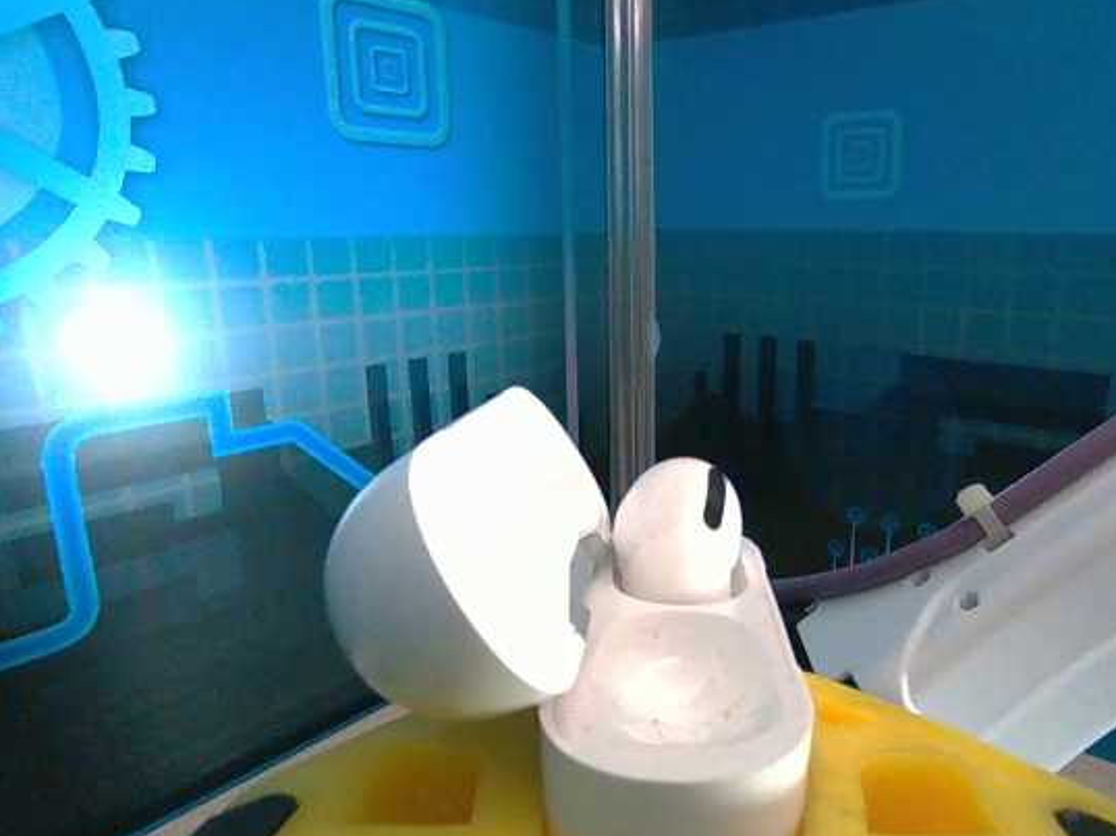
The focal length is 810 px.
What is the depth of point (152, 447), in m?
0.550
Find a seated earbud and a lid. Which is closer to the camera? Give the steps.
Seated earbud: pixel (677, 527), depth ≈ 8.4 cm
Lid: pixel (451, 552), depth ≈ 6.2 cm
Comparison: 6.2 < 8.4
Closer to the camera: lid
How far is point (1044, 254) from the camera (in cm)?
65.1
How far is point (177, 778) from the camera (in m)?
0.595
